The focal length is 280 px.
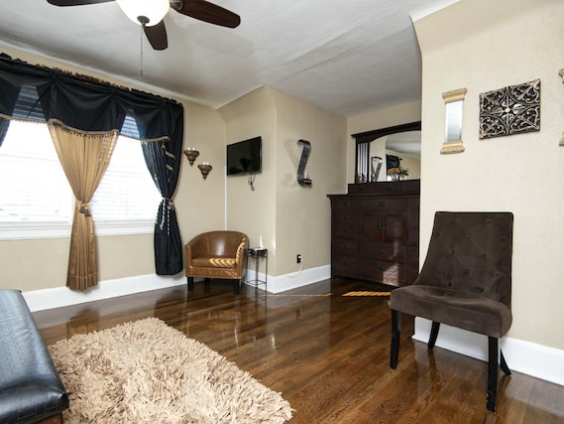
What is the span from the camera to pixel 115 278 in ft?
11.2

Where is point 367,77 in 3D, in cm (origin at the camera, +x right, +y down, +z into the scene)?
(100, -158, 341)

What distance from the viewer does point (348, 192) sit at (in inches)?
186

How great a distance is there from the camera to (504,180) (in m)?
2.10

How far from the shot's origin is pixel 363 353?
220 centimetres

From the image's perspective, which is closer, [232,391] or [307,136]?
[232,391]

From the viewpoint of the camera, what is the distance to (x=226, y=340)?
92.0 inches

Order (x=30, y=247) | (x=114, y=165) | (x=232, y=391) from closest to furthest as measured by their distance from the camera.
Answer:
(x=232, y=391) < (x=30, y=247) < (x=114, y=165)

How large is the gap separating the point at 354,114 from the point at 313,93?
1108 mm

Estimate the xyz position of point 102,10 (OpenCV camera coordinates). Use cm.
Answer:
(-143, -160, 220)

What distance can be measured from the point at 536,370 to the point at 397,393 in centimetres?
101

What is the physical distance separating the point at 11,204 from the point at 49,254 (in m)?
0.61

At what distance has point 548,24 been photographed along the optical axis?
193 cm

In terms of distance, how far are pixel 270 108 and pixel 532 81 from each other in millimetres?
2609

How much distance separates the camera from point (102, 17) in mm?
2284

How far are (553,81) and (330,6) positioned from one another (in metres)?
1.60

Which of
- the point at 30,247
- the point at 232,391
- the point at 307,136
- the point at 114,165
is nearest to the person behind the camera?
the point at 232,391

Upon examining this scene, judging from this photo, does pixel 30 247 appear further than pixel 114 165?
No

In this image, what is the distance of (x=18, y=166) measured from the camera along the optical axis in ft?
9.07

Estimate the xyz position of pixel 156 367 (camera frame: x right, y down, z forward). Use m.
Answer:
(-0.82, 1.01, 1.82)

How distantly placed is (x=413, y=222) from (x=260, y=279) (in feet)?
7.06

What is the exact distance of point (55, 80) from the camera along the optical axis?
281cm

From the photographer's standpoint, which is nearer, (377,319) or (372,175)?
(377,319)
